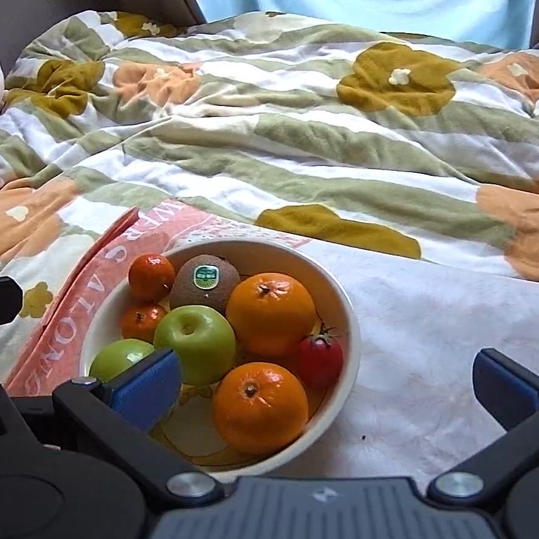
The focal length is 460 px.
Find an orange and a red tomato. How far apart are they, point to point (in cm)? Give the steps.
Orange: pixel (260, 410), depth ~ 24.9 cm
Red tomato: pixel (318, 353), depth ~ 29.0 cm
Offset across the image ~ 4.2 cm
Depth offset = 29.0 - 24.9 = 4.1 cm
Distance = sqrt(offset across the image**2 + depth offset**2) = sqrt(4.2**2 + 4.1**2) = 5.9 cm
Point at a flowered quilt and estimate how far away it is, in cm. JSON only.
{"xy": [529, 165], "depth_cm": 73.6}
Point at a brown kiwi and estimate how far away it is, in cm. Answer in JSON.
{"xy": [206, 280], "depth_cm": 32.7}
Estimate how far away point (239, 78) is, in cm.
100.5
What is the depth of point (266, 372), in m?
0.266
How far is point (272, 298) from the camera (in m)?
0.299
